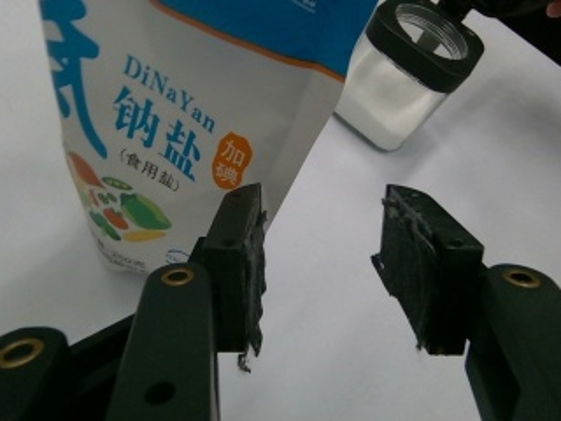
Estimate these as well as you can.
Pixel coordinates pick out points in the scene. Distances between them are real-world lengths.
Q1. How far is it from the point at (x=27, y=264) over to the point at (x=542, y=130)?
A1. 46.7 centimeters

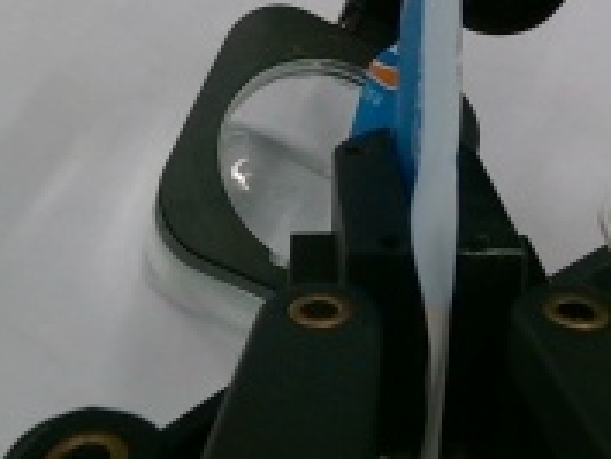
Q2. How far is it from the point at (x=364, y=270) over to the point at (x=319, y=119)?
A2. 20.3 centimeters

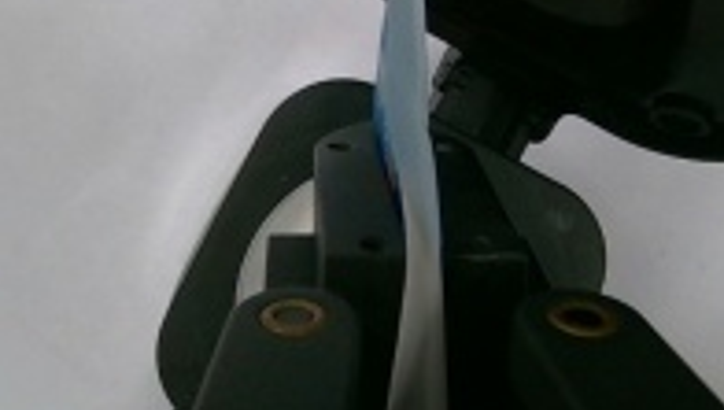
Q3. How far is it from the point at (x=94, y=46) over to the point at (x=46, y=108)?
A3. 2.2 centimeters

